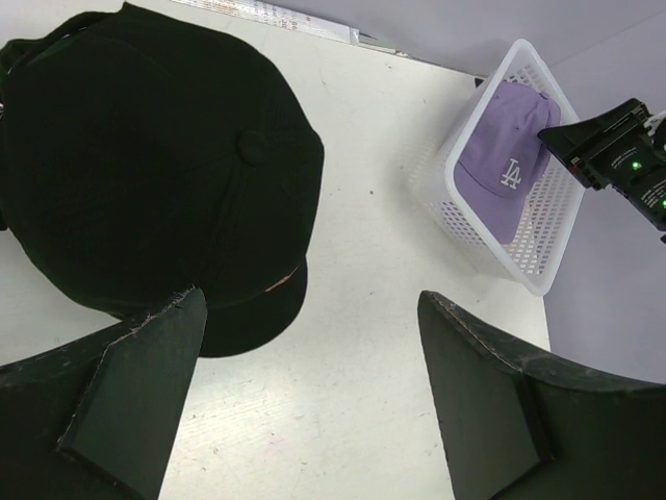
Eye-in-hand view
**Question:** Depth difference? the basket located at 541,266 vs. the point at 276,352. Tell me briefly.
**Answer:** Close to 16.8 centimetres.

**Question:** Depth difference? the point at 21,170 vs. the point at 35,481. Tell me briefly.
**Answer:** Close to 12.0 centimetres.

**Question:** Depth difference? the point at 334,476 vs. the point at 76,163. Tell me briefly.
**Answer:** Close to 31.8 centimetres.

**Question:** Depth difference? the point at 501,17 vs. the point at 63,440. Tell me briefly.
**Answer:** Close to 55.0 centimetres.

**Question:** What is the Euclidean distance between the point at 501,17 and the basket located at 541,266? Tell me briefly.
**Answer:** ~39.1 centimetres

**Question:** So how far is the point at 63,440 from the point at 21,170? Answer in a sentence.
**Answer:** I'd say 16.8 centimetres.

